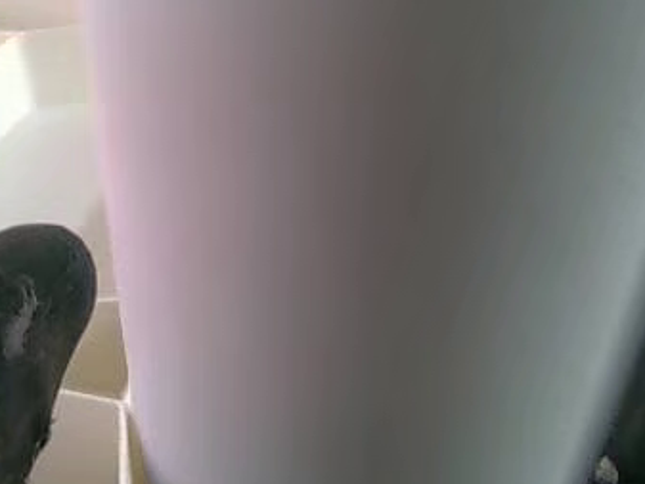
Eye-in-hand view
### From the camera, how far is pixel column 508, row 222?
Close to 49 millimetres.

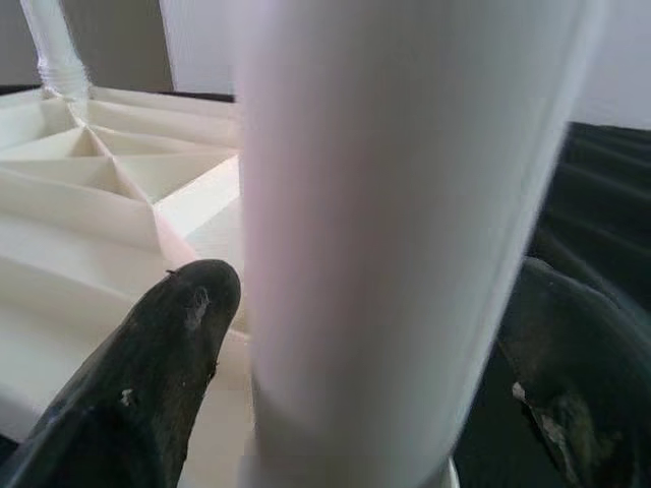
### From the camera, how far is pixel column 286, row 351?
Close to 61 millimetres.

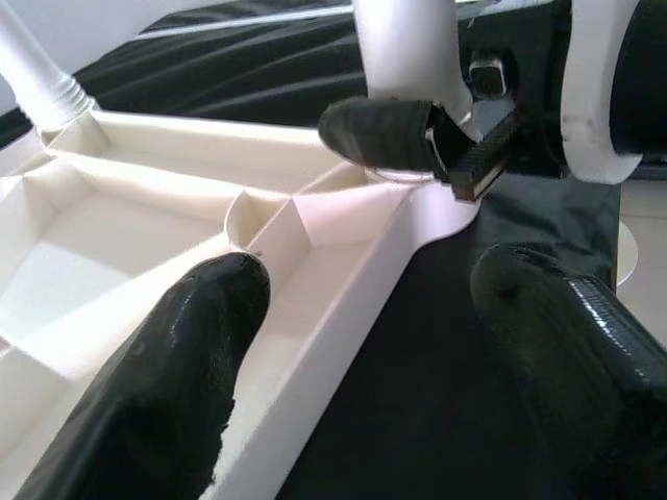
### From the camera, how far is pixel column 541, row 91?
Close to 121 millimetres.

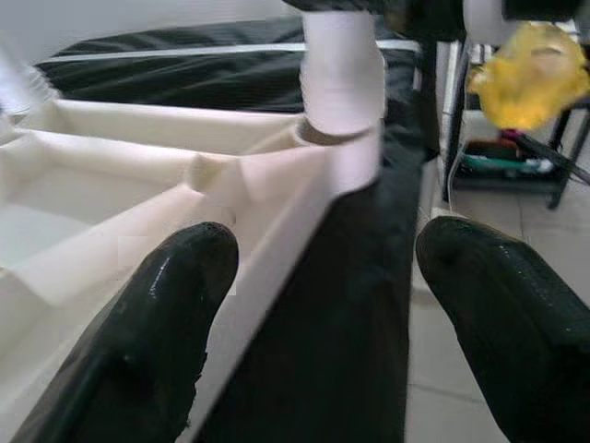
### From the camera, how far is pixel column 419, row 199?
Close to 261 millimetres.

